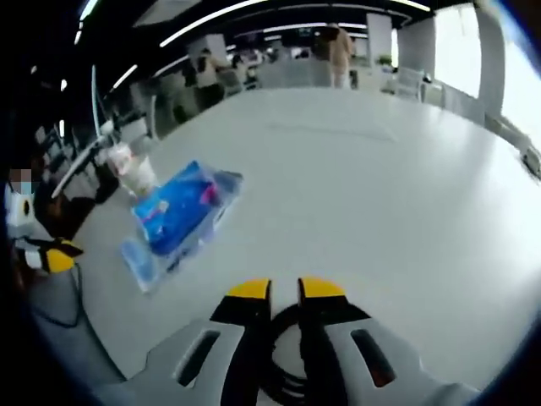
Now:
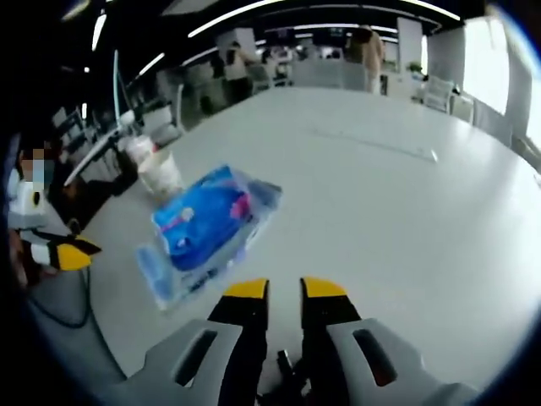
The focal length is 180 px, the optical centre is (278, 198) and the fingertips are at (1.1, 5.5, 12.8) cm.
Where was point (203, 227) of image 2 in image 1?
[177, 215]
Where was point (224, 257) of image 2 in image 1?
[195, 238]
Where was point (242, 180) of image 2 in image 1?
[209, 172]
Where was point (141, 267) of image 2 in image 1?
[125, 257]
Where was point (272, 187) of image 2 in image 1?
[233, 174]
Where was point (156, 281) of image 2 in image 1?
[138, 267]
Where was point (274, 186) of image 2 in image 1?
[234, 173]
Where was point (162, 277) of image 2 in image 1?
[143, 263]
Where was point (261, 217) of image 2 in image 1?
[225, 201]
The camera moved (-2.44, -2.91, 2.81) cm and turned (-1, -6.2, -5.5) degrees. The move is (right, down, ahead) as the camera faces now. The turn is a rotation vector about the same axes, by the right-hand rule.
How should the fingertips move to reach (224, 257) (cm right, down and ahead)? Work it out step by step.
In image 1: (195, 238)
Lens distortion: small
Corrected for the turn = (195, 238) rotated by (1, 6.2, 5.5) degrees = (215, 226)
Shift in y = 226 - 257 = -31 px
Pixels from centre = 226 - 198 = 28 px
Depth = (focal length * move down - pixels from centre * move ahead) / shift = (180 * (-2.91) - 28 * 2.81) / (-31) = (-523.8 - 78.68) / (-31) = -602.48 / (-31) = 19.4 cm
Right of the camera: about -6.3 cm
Down from the camera: about 6.9 cm
Offset = (right, down, depth) - fingertips = (-6.3, 6.9, 19.4) - (1.1, 5.5, 12.8) = (-7.4, 1.4, 6.6) cm
Between the fingers? no
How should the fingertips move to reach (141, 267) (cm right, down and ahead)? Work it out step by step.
In image 1: (125, 257)
Lens distortion: too large to triangulate
Depth by eye: about 16.1 cm
Right of the camera: about -16.8 cm
Down from the camera: about 8.5 cm
Offset = (right, down, depth) - fingertips = (-16.8, 8.5, 16.1) - (1.1, 5.5, 12.8) = (-17.9, 3.0, 3.3) cm
Between the fingers? no
